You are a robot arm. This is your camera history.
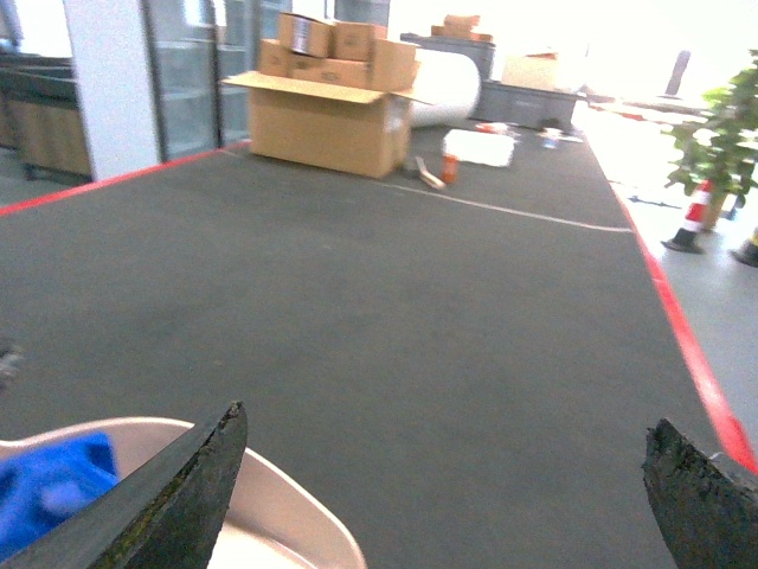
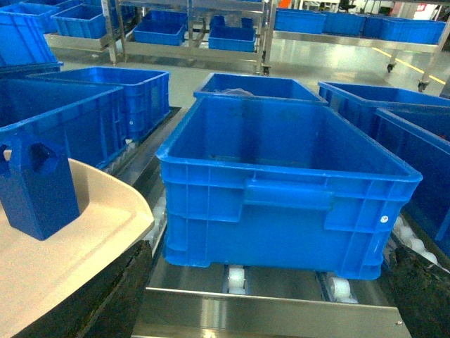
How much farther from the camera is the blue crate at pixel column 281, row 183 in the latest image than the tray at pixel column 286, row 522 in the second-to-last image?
7.8 cm
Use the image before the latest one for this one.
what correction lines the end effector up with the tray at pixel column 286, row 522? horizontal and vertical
Left 6.6 cm; down 16.3 cm
